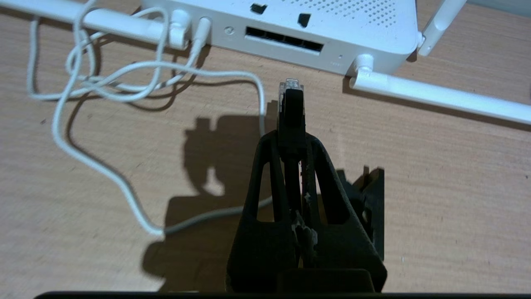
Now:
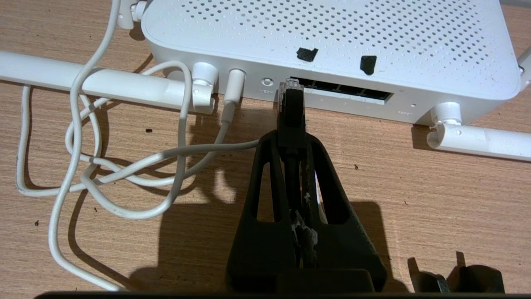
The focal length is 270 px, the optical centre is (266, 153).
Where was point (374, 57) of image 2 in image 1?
[309, 15]
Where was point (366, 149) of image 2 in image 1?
[305, 90]
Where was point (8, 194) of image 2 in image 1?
[20, 100]
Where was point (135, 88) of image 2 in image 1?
[125, 24]
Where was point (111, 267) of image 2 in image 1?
[100, 156]
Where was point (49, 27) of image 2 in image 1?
out of view
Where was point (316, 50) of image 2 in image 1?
[265, 6]
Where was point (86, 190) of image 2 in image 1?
[81, 100]
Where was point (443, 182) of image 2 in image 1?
[362, 118]
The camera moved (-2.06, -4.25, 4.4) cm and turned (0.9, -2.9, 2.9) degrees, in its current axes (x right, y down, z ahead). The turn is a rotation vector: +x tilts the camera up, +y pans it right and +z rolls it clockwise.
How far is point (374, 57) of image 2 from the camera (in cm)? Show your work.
Same point in image 1: (309, 15)
Lens distortion: small
With the camera's turn undone = (309, 15) rotated by (-0.9, 2.9, -2.9) degrees = (316, 17)
Shift in x = 316 − 374 = -58 px
Pixels from centre = 316 − 266 = 50 px
Depth = (focal length × move right − pixels from centre × move ahead) ÷ shift = (270 × (-2.06) − 50 × 4.4) ÷ (-58) = (-556.2 − 220) ÷ (-58) = -776.2 ÷ (-58) = 13.4 cm
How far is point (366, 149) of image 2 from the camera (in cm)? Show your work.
Same point in image 1: (305, 90)
Lens distortion: small
With the camera's turn undone = (305, 90) rotated by (-0.9, 2.9, -2.9) degrees = (316, 92)
Shift in y = 92 − 149 = -57 px
Pixels from centre = 92 − 153 = -61 px
Depth = (focal length × move down − pixels from centre × move ahead) ÷ shift = (270 × (-4.25) − (-61) × 4.4) ÷ (-57) = (-1147.5 − (-268.4)) ÷ (-57) = -879.1 ÷ (-57) = 15.4 cm
